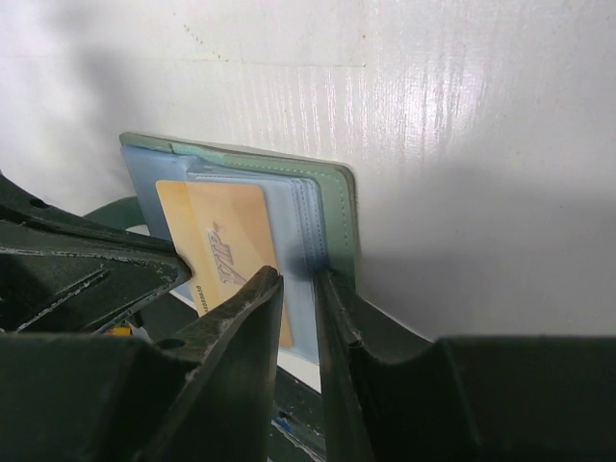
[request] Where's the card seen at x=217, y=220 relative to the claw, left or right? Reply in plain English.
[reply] Easy: left.
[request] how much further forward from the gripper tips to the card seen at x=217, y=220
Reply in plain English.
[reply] Around 27 millimetres to go.
